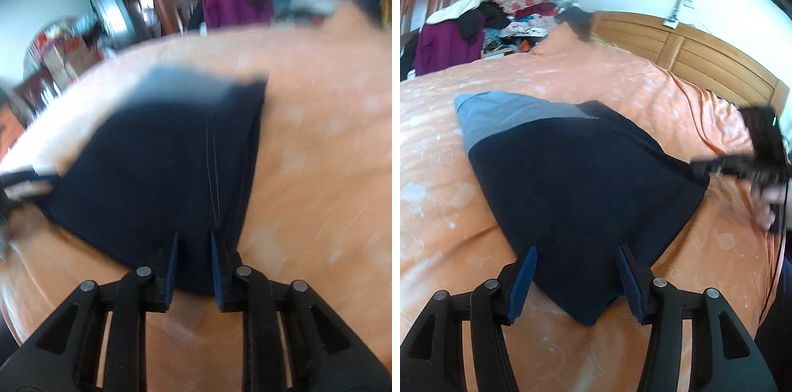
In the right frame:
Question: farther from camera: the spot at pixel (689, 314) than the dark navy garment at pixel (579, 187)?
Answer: no

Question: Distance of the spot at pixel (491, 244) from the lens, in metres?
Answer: 0.134 metres

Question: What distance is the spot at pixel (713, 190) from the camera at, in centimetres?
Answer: 27.3 centimetres

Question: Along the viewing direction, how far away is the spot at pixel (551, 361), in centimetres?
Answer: 8.8 centimetres

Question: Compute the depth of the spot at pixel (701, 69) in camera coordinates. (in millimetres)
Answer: 743 millimetres

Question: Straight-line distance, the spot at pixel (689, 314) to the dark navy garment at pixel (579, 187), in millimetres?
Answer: 132 millimetres

